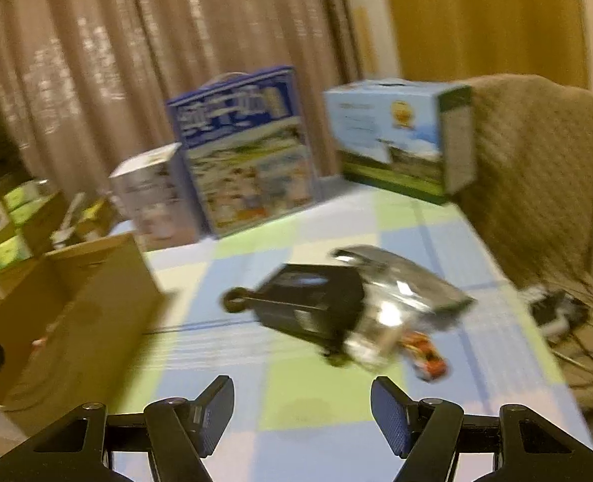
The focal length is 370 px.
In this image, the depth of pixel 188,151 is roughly 632mm.
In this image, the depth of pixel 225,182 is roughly 677mm.
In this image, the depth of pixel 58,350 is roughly 341mm.
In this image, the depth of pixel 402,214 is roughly 647mm.
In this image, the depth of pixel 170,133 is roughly 1618mm.
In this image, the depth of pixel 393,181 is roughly 712mm.
